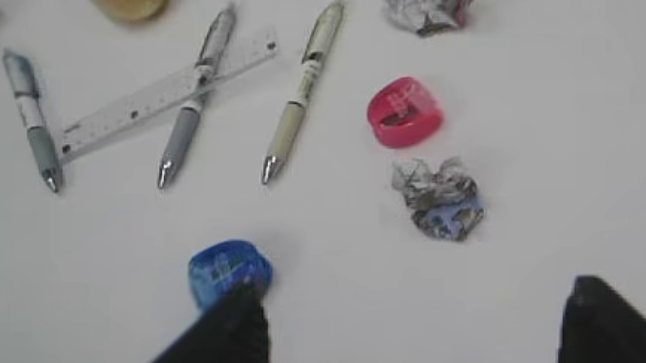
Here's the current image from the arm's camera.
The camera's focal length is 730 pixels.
Would a 16 cm advance of the TCP along its approach vector fall short of the ruler? True or false?
true

Estimate how far the ruler sits to the left or right of the gripper tips. [centimeters]
left 17.6

